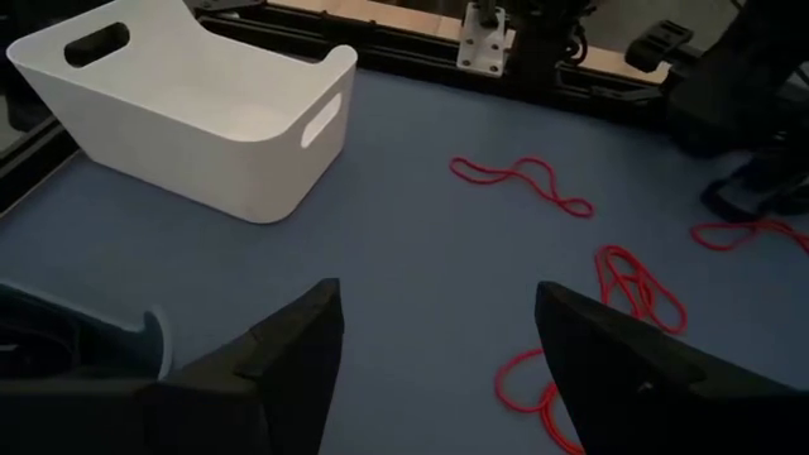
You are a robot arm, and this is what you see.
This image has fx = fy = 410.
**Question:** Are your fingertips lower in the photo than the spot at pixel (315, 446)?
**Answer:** No.

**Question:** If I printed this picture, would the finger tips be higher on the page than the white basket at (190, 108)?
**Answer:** No.

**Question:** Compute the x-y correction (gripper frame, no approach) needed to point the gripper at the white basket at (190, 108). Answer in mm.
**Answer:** The in-plane displacement from the gripper axis to the white basket at (190, 108) amounts to 203 millimeters to the left and 35 millimeters up.

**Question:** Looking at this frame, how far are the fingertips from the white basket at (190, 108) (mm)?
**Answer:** The white basket at (190, 108) is located 345 millimeters from the end effector's fingertips.

